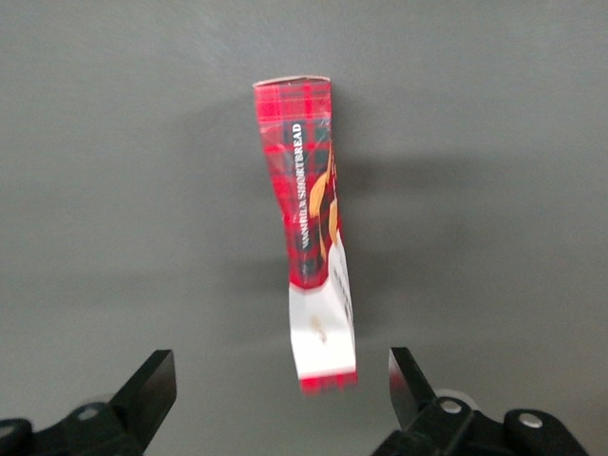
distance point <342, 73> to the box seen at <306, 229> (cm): 14
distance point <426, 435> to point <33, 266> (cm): 37
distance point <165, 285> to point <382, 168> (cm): 22
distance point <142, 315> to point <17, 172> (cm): 16
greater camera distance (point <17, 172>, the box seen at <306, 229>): point <17, 172>
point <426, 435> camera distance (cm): 9
